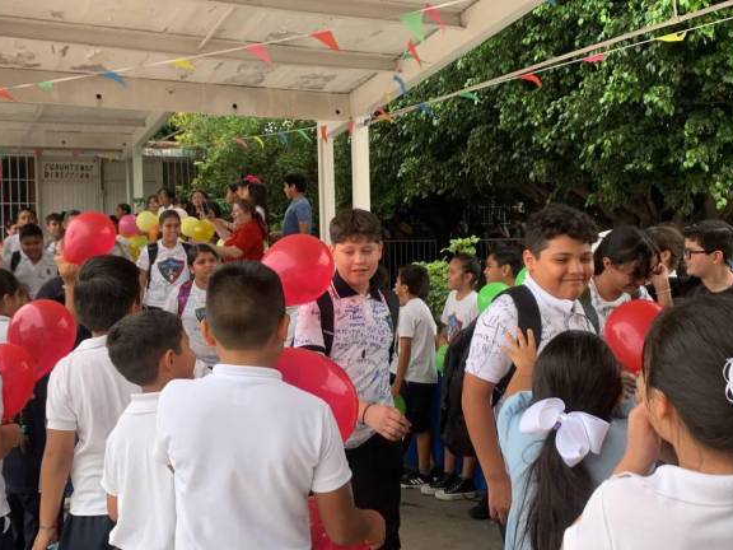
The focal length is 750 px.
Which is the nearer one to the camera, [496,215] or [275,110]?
[275,110]

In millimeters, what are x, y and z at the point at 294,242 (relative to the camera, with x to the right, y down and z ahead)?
(-242, -109, 2513)

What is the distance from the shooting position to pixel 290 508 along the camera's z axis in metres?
1.52

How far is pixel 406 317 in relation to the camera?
470 cm

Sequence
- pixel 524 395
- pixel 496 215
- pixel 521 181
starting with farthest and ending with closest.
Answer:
pixel 496 215 → pixel 521 181 → pixel 524 395

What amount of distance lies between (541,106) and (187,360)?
316 inches

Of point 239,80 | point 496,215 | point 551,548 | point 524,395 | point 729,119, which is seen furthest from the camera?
point 496,215

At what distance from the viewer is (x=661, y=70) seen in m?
7.91

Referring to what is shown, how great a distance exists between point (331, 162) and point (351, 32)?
1832 mm

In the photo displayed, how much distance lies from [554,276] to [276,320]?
977 mm

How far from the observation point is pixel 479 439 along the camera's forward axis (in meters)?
2.15

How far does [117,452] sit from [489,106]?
950cm

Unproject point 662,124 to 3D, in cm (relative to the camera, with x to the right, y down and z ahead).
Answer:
(332, -170, 869)

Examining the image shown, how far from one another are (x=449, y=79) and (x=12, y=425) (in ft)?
30.4

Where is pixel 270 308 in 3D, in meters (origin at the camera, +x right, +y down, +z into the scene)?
(-0.21, 0.07, 1.63)

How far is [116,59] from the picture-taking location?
5.20 m

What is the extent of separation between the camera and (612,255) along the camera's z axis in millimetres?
2938

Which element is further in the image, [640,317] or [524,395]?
[640,317]

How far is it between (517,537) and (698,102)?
25.2ft

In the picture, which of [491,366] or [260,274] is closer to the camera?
[260,274]

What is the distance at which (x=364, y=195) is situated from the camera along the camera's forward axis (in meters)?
6.67

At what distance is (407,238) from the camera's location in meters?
14.7

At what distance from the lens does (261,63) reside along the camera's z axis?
5.56 m
